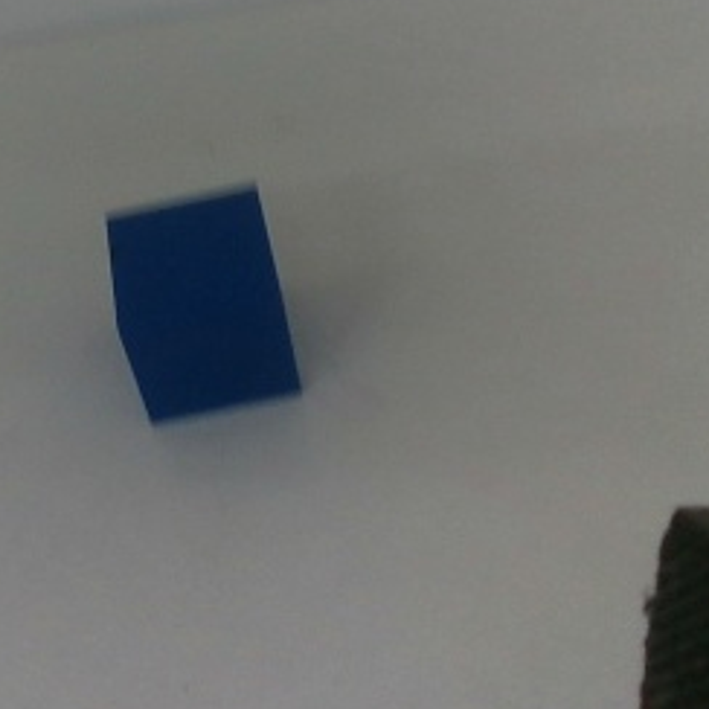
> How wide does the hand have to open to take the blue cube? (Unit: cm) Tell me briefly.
That'd be about 4.9 cm.
